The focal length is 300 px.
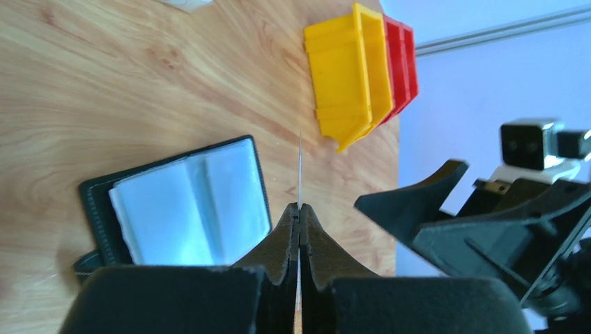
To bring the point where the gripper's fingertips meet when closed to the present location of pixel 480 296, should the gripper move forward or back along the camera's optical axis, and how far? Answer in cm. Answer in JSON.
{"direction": "back", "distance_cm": 11.8}

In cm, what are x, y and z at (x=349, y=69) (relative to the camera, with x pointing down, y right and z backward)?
(-12.5, 6.0, -37.3)

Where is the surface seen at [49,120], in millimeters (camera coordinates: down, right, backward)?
(-27, -135, -160)

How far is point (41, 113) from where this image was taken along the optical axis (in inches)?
6.18

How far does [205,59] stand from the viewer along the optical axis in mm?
253

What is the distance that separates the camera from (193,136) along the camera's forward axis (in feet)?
0.789

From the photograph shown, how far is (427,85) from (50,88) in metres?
0.891

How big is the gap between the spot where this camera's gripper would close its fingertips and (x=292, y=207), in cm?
2.0

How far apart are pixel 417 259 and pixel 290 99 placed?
600 millimetres

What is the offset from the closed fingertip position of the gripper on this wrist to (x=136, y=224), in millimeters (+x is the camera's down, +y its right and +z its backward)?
(16, -99, -33)

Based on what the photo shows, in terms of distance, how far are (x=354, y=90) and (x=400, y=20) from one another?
55.8cm

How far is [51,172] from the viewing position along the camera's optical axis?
0.160m

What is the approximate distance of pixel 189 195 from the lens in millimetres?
224

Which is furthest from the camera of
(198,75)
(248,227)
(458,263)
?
(248,227)

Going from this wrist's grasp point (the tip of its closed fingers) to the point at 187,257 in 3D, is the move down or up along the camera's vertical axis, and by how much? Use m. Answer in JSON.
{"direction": "down", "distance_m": 0.047}

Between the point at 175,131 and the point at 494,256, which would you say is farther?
the point at 175,131

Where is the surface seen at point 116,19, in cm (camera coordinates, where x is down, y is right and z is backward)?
(-9.6, -11.8, -19.1)

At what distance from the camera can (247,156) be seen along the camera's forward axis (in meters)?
0.278

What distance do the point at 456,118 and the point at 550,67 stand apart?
233mm

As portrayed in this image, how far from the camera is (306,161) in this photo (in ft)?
1.283

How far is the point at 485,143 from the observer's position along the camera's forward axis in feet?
2.469

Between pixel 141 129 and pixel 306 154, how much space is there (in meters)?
0.220

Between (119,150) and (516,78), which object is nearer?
(119,150)

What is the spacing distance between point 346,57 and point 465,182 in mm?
549

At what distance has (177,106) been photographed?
0.228 m

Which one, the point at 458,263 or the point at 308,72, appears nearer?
the point at 458,263

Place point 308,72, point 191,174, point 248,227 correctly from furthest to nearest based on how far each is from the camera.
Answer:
point 308,72 > point 248,227 > point 191,174
